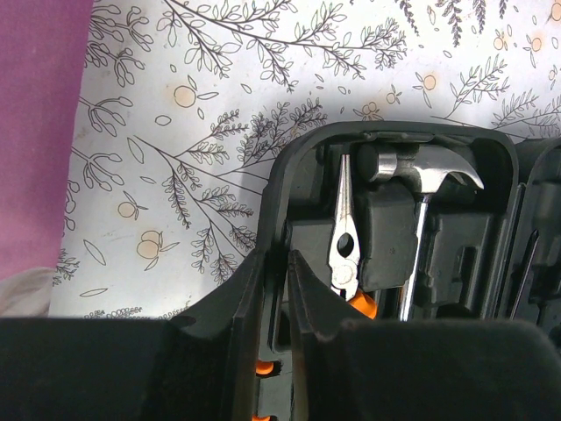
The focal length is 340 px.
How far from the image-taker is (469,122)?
208 millimetres

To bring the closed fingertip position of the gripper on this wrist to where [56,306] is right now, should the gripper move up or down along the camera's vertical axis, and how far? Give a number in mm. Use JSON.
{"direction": "down", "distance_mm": 21}

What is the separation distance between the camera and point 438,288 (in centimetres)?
19.3

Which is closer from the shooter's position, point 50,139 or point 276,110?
point 50,139

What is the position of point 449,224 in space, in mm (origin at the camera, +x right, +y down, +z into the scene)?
(90, 5, 184)

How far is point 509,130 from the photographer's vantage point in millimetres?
223

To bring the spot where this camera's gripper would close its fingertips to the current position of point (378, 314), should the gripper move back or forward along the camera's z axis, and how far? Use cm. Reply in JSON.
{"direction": "forward", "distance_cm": 4.6}

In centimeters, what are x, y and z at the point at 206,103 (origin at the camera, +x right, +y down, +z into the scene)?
(-3.3, -4.9, 14.9)

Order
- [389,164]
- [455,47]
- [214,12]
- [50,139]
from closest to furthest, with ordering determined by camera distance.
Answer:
[50,139], [214,12], [389,164], [455,47]

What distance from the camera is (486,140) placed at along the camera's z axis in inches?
7.02

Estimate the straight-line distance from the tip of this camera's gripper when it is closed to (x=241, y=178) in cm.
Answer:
4.2

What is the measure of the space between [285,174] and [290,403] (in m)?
0.119

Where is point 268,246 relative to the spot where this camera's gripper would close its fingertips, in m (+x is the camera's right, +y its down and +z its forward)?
(-0.002, -0.005, -0.003)

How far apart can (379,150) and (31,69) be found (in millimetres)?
136

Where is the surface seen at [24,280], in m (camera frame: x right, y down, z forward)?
(-0.095, 0.024, 0.124)

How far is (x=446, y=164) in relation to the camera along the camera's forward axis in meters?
0.175

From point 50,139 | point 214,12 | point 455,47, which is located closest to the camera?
point 50,139

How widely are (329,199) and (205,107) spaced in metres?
0.071

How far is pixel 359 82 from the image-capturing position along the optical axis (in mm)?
174

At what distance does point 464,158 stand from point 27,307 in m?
0.211

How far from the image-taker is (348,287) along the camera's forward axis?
17.2 cm

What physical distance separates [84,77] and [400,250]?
6.36 inches

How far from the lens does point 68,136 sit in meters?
0.115

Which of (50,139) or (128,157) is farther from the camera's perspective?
(128,157)

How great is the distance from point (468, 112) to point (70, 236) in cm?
22.4

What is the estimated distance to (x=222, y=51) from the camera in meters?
0.146

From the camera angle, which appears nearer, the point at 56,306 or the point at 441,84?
the point at 56,306
